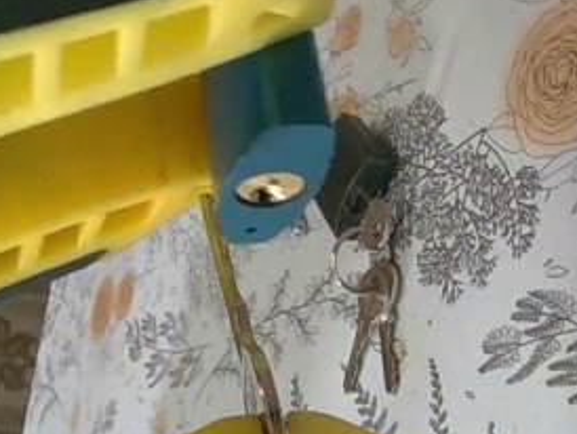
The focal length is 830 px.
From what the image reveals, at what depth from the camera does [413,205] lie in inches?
9.70

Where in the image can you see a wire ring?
[335, 264]

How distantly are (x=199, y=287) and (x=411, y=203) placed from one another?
0.156 m

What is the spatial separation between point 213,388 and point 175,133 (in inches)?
8.57

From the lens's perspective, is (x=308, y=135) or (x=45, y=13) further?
(x=308, y=135)

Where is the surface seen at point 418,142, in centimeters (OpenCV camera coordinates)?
(3.9, -2.3, 25.2)

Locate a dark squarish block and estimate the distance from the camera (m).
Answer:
[359, 163], 0.256 m

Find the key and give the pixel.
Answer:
(241,321)

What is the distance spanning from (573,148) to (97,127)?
117 mm

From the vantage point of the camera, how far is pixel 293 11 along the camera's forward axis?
4.33 inches

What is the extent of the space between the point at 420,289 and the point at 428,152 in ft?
0.134

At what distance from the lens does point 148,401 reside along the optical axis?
40.0 centimetres

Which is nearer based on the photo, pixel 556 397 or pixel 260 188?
pixel 260 188

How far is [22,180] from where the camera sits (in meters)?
0.128

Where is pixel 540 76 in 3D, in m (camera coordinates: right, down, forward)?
(0.065, -0.036, 0.211)

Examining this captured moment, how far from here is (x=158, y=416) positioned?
1.265 ft

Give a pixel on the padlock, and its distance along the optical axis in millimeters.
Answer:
(268, 142), 113 millimeters

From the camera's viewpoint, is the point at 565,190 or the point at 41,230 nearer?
the point at 41,230

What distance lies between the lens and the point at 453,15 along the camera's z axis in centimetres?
24.9

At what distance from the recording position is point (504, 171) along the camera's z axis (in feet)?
0.706

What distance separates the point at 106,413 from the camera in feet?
1.474
